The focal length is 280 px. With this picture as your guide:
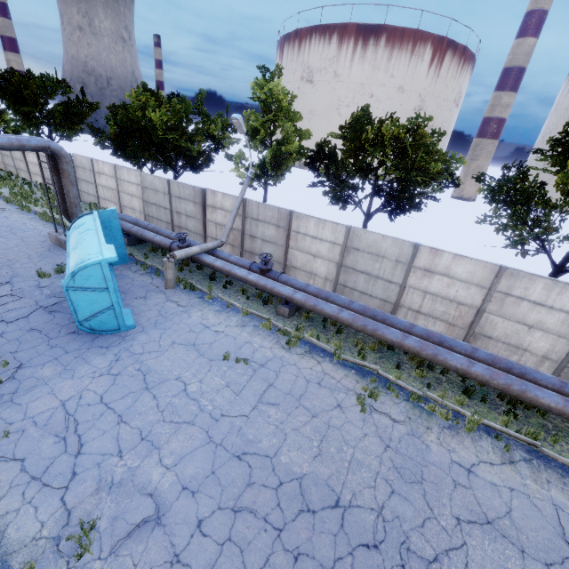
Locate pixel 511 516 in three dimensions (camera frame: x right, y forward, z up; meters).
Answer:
(5.01, 6.28, -5.13)

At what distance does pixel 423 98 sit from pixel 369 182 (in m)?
70.8

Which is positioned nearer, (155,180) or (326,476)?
(326,476)

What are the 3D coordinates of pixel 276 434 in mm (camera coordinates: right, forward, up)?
(-195, 7336, -3863)

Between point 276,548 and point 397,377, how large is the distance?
19.6 ft

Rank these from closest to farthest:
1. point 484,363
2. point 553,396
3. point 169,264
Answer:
point 553,396 → point 484,363 → point 169,264

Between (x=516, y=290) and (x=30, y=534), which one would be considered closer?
(x=30, y=534)

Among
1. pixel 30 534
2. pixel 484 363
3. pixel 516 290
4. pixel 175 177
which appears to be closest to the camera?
pixel 30 534

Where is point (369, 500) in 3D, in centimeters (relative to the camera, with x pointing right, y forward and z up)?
(185, 621, -472)

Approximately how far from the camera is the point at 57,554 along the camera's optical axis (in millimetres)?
4859

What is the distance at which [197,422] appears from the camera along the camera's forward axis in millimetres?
7348

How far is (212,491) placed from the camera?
6.00 metres

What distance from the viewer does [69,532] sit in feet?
16.7

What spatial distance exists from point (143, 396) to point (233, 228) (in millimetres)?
10344

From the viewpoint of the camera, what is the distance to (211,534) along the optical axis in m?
5.36

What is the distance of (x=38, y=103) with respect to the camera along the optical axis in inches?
991

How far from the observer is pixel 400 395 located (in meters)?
8.98

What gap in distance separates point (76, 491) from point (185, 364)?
385cm

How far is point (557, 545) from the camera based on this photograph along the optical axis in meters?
5.90

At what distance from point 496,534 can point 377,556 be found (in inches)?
107

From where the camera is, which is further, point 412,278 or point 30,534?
point 412,278

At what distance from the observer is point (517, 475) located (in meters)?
7.16

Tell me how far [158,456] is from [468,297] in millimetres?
11384
